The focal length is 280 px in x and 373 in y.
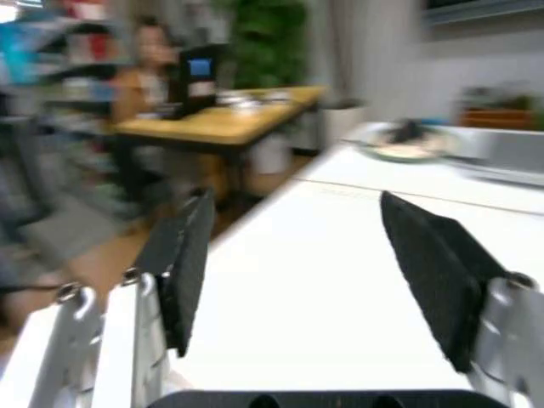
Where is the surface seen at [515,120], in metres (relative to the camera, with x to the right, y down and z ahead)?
(1.489, -0.392, 1.658)

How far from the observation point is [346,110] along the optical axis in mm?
2307

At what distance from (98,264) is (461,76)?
9.350ft

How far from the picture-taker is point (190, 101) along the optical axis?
1.478m

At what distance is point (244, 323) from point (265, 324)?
2.6 centimetres

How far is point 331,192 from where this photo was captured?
1.771 feet

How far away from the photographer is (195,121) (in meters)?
1.336

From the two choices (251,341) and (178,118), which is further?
(178,118)

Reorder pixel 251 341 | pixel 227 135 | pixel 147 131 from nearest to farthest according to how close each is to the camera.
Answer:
pixel 251 341 < pixel 227 135 < pixel 147 131

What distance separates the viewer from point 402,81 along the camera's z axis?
225.6 centimetres

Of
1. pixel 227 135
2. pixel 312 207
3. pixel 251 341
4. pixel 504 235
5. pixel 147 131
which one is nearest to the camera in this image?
pixel 251 341

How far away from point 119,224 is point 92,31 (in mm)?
1270

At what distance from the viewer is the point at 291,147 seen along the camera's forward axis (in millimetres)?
3075

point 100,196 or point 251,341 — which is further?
point 100,196

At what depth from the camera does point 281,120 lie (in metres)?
1.311

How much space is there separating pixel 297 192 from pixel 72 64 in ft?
9.034

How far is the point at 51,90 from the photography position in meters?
2.702

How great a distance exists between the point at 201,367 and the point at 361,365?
6.52 inches

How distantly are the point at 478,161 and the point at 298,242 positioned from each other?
1.200 ft

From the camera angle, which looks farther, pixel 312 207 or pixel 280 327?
pixel 312 207

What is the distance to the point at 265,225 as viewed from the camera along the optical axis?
48.3 centimetres

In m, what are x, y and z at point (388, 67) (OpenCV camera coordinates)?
(0.991, -0.868, 2.288)

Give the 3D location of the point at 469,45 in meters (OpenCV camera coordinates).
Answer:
(1.410, -0.853, 1.929)
